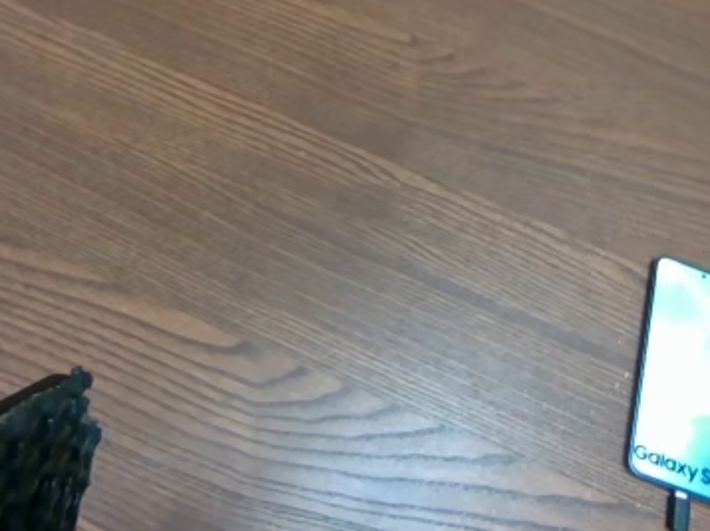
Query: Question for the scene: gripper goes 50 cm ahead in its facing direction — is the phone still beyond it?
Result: no
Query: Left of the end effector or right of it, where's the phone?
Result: right
